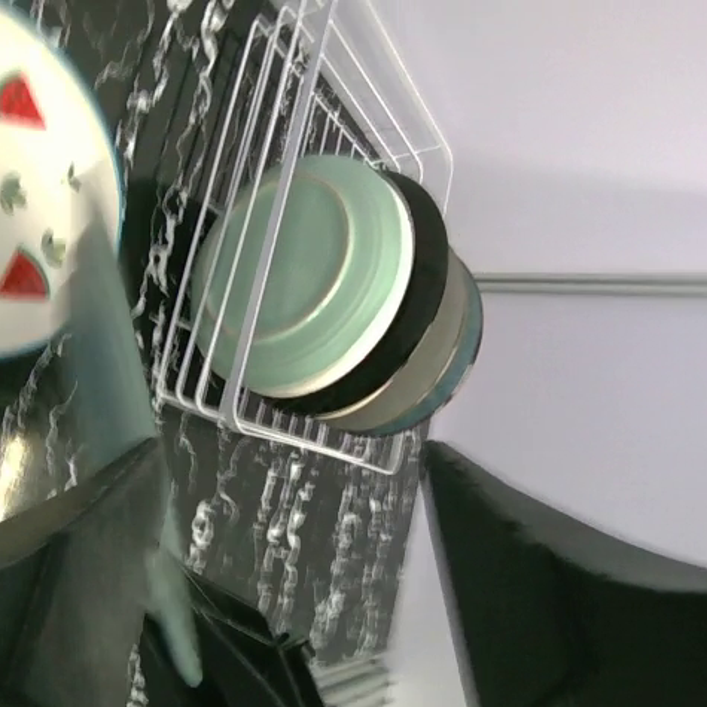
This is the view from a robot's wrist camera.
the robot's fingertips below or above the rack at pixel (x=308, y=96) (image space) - below
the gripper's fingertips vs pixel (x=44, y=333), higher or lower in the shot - lower
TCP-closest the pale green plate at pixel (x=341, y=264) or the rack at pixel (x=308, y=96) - the pale green plate
